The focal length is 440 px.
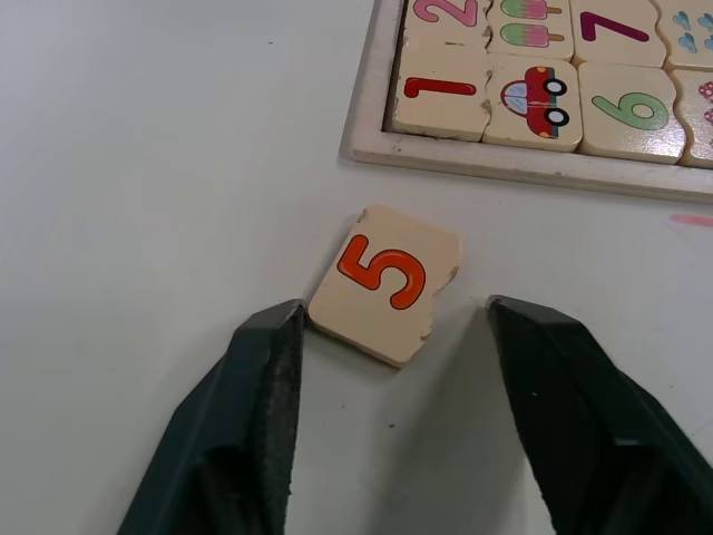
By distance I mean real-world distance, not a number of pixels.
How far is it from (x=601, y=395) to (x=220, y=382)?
5.5cm

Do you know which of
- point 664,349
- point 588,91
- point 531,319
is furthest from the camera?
point 588,91

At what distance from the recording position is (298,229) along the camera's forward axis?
114mm

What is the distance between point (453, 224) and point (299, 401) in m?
0.06

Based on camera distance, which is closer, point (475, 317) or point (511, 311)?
point (511, 311)

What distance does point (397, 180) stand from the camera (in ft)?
0.40

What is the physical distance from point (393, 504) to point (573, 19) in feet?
0.51

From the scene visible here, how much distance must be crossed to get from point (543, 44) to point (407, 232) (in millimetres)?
85

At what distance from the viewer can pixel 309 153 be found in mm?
126

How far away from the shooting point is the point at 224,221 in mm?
116

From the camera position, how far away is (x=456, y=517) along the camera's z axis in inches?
3.36

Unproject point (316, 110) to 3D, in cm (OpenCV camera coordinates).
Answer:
(-1.2, -4.7, 13.3)

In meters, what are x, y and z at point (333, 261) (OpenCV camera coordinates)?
(-0.006, -0.002, 0.110)

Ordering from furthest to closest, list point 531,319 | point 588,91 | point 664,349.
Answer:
point 588,91 > point 664,349 > point 531,319

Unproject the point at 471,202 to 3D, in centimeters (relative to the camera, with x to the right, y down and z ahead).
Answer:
(3.1, -1.8, 11.8)

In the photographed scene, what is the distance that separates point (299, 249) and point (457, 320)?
0.140 feet

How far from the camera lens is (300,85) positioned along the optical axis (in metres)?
0.14

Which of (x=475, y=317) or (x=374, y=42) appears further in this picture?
(x=374, y=42)

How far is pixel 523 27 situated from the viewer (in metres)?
0.14

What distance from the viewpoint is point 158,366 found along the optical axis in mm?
99

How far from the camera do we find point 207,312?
104 millimetres

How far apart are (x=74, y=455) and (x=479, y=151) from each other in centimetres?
12.2
